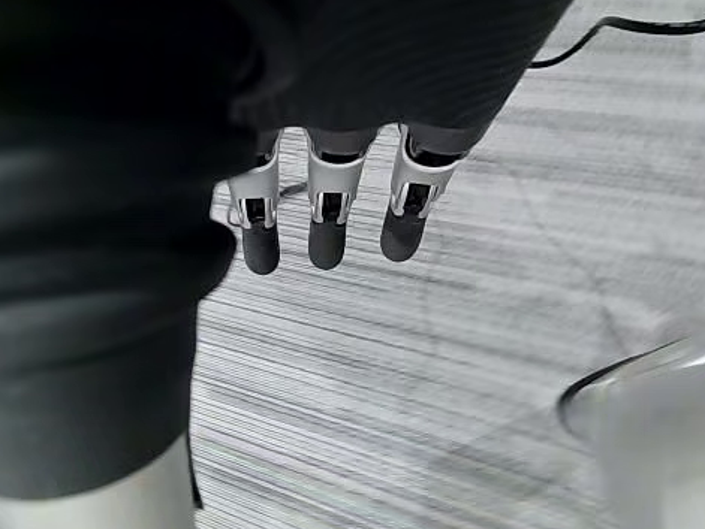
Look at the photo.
* **larger camera distance the surface at 346,85 or the surface at 566,133:** the surface at 566,133
* **the surface at 261,357 distance from viewpoint:** 0.605 m
* **the surface at 445,233 depth (from camera):** 0.601 m
* **the surface at 672,183 z-depth:** 0.568 m
* **the surface at 660,70 distance from viewpoint:** 0.605 m
* **estimated depth of the surface at 352,265:** 0.618 m
* **the surface at 261,357 / the surface at 660,70 distance:** 0.605 m
* **dist the surface at 445,233 to the surface at 672,183:** 0.249 m
